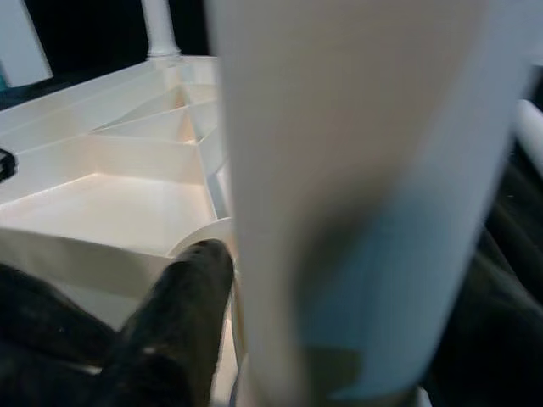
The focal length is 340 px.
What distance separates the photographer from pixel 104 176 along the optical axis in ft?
0.903

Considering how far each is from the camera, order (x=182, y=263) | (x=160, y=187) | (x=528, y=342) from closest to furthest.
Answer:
1. (x=528, y=342)
2. (x=182, y=263)
3. (x=160, y=187)

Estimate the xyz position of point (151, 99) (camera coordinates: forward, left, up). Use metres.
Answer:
(0.372, 0.131, 0.108)

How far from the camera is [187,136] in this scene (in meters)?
0.314

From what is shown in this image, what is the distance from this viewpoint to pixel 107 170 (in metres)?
0.281

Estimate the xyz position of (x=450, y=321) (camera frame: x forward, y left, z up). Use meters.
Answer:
(0.062, -0.033, -0.022)

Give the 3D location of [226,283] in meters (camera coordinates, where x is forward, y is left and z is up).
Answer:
(0.079, 0.010, -0.019)

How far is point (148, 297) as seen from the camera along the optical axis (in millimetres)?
67

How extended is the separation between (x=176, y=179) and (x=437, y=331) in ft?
0.777

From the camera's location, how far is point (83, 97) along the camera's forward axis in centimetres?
34.8

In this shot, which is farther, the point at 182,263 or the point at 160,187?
the point at 160,187

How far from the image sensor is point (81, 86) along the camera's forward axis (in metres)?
0.379

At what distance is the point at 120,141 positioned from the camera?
282mm

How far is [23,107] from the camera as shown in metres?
0.307

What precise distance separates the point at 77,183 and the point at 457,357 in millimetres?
274

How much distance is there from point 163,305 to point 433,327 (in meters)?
0.050

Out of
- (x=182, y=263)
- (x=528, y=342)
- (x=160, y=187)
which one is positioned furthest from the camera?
(x=160, y=187)

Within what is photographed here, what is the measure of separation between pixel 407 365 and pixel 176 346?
42 mm

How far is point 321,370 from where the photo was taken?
0.063m

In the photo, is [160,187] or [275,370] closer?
[275,370]

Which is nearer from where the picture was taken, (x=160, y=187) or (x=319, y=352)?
(x=319, y=352)

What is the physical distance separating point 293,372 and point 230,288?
2.4 centimetres

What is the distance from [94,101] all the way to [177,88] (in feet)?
0.329
